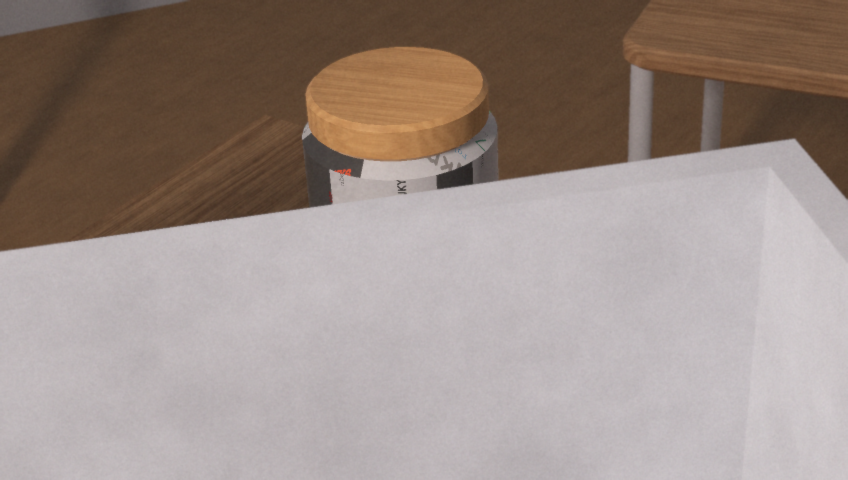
Camera-to-pixel (299, 179) range?
79.3 centimetres
Which one is farther, camera-wise: pixel (348, 351) or pixel (587, 149)?
pixel (587, 149)
How far do you reckon pixel (348, 351) is from pixel (502, 472)?
5.8 centimetres
Under 50 centimetres from the camera, pixel (502, 472)? (Y/N)
Y
When you look at this picture and think about how far things are from the camera, which would you say is nearer, pixel (219, 117) or pixel (616, 193)?
pixel (616, 193)
How far from the camera would you say pixel (725, 431) is?
39.0 centimetres
